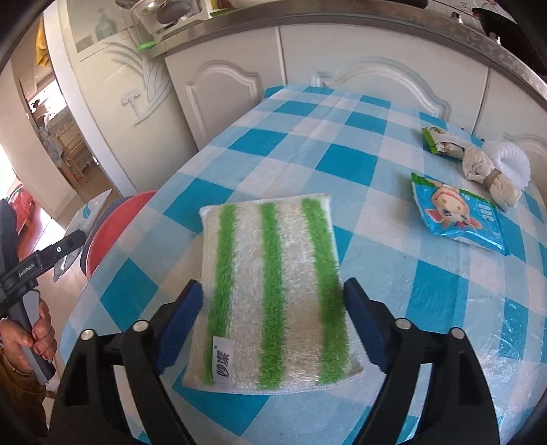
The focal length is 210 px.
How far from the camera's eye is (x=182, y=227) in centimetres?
17.9

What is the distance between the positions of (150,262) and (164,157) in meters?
0.691

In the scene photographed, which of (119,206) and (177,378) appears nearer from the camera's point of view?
(177,378)

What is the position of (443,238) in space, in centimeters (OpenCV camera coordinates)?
(14.6, 1.1, 13.9)

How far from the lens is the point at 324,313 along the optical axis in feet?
0.351

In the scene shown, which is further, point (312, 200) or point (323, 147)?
point (323, 147)

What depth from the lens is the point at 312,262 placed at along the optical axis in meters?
0.125

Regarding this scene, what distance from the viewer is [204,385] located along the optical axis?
0.089 meters

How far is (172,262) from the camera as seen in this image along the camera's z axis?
159mm

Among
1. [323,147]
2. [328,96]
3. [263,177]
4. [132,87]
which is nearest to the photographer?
[263,177]

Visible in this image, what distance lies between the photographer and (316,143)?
0.755ft

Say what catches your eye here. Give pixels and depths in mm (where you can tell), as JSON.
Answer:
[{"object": "green wrapper", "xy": [436, 139], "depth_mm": 197}, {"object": "basin", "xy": [113, 226], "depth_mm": 344}, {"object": "white ring", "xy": [513, 161]}, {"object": "green-and-white striped sponge", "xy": [274, 291], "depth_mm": 116}, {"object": "blue cartoon wipes packet", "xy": [458, 214]}, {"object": "checked table", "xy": [308, 137], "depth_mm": 239}]

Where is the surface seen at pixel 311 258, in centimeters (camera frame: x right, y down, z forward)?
(2.3, 1.9, 12.7)

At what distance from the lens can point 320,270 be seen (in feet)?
0.400

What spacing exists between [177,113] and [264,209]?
75.5 centimetres

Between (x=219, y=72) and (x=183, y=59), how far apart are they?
14.6cm

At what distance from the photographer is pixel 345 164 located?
0.666ft

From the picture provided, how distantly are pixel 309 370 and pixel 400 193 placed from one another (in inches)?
6.62
